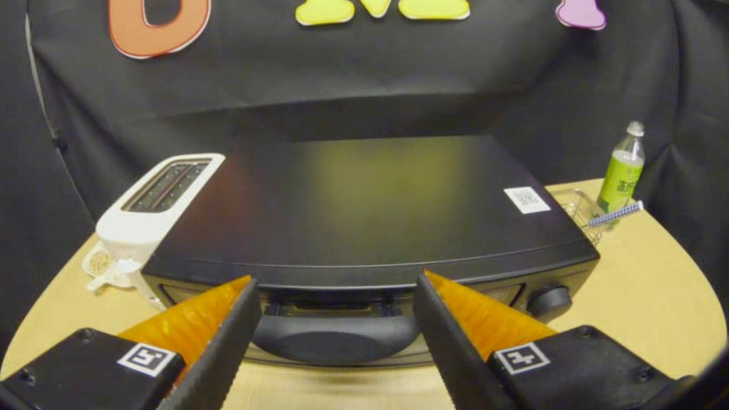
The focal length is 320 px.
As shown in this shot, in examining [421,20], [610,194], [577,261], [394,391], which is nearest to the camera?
[577,261]

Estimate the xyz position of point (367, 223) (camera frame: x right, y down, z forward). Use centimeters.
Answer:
(0.3, 1.6, 22.6)

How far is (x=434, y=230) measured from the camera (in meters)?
0.216

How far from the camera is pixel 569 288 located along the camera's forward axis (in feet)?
0.644

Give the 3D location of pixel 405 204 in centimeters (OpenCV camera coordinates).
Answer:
(3.2, 0.0, 24.2)

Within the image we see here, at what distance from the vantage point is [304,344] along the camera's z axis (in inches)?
6.23

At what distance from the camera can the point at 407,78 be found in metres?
0.565

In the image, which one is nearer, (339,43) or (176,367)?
(176,367)

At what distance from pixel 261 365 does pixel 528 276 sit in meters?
0.285

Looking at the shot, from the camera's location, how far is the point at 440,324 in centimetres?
11.3

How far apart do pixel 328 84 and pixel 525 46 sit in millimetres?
436

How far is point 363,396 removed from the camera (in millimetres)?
268

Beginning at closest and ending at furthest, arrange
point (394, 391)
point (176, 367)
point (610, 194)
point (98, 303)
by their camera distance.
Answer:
1. point (176, 367)
2. point (394, 391)
3. point (98, 303)
4. point (610, 194)

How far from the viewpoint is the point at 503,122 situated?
625 mm

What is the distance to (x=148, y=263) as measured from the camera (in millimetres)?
185

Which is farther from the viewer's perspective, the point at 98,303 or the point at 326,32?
the point at 326,32

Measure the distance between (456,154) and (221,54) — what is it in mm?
504

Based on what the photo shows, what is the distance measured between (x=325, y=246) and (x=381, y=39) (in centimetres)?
50.7

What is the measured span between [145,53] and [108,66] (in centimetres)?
11.2

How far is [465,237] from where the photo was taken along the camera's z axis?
0.208m

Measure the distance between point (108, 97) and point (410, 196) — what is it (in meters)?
0.710

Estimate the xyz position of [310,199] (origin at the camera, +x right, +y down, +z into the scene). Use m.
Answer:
(-0.043, -0.004, 0.252)

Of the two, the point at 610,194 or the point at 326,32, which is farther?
the point at 326,32
